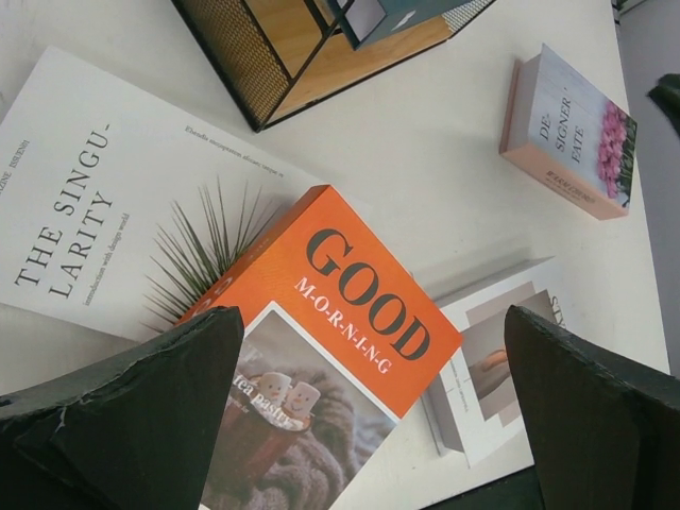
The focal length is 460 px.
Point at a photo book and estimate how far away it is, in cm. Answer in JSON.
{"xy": [470, 401], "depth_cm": 45.7}
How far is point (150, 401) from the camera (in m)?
0.092
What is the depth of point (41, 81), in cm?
30.7
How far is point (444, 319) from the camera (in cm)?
37.8
